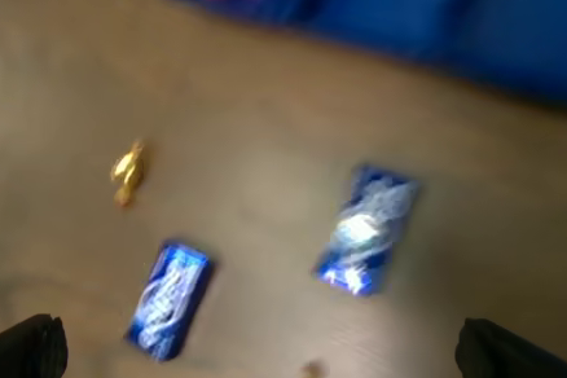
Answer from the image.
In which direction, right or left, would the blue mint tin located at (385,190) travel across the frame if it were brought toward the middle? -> Left
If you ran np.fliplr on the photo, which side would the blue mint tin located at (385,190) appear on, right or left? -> Left
